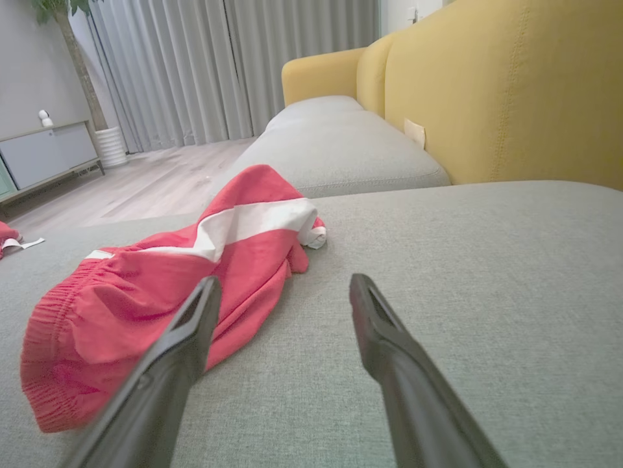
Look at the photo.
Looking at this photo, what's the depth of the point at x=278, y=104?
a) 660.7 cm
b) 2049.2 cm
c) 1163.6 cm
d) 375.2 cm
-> d)
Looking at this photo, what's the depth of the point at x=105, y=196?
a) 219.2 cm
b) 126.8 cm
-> a)
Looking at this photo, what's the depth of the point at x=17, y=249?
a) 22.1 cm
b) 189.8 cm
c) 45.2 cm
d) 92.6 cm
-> c)
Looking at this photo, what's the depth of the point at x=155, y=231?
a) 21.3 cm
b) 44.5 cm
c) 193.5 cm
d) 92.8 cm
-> b)
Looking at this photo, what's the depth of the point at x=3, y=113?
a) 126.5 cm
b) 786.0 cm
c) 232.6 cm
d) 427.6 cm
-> c)
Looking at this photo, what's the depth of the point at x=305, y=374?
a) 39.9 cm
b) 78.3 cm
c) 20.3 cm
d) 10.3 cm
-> c)
